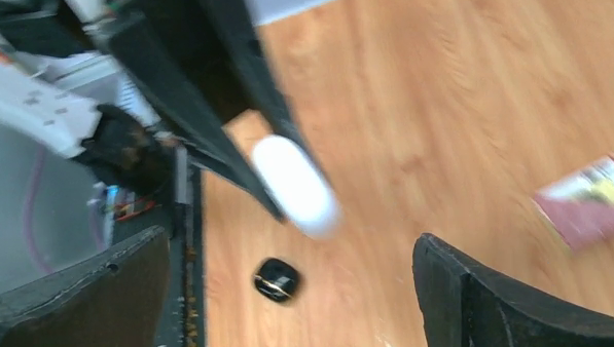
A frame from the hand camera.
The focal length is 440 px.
- The point at (42, 20) to the point at (249, 323), how far? I need it in cm. A rough figure will do.
- 37 cm
- Nearer to camera: the point at (95, 88), or the point at (42, 20)?
- the point at (42, 20)
- The point at (579, 201) is it farther from camera than the point at (100, 320)? Return a boolean.
- true
- Could you tell me how far apart the point at (604, 120) and the point at (579, 201) really are? I need it in cm. A rough figure will do.
- 11 cm
- Measure how far the point at (100, 320) and the point at (95, 88) are from each other. I need it in cm. A rough figure will do.
- 80 cm
- Need depth of the point at (520, 129) from the camera. I need it in cm. A rough figure will do.
- 51 cm
- What distance is the point at (249, 323) from the camera at? I need it in cm. A rough figure will do.
- 51 cm
